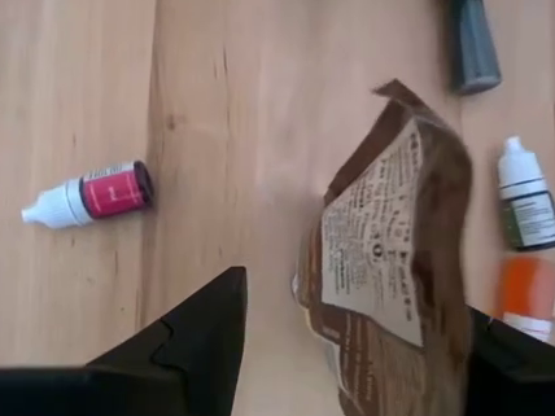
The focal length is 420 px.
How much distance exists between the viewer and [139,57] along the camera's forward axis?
0.587ft

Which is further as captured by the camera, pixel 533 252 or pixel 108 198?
pixel 533 252

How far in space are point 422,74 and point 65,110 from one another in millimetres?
156

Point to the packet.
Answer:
(389,265)

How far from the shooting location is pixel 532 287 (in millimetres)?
170

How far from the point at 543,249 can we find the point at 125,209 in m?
0.18

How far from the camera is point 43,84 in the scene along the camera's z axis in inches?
6.83

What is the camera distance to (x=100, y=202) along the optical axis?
0.507 feet

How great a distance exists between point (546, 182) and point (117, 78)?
19.7cm

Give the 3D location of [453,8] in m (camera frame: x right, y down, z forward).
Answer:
(0.077, -0.087, 0.184)

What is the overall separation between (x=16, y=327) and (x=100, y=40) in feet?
0.40

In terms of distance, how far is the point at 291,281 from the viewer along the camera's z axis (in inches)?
6.90

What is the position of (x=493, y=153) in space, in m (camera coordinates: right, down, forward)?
(0.098, -0.025, 0.191)

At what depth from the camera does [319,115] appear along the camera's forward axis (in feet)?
0.60

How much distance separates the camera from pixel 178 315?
0.252ft

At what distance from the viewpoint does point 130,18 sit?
0.18 metres

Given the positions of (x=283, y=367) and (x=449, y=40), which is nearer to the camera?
(x=283, y=367)
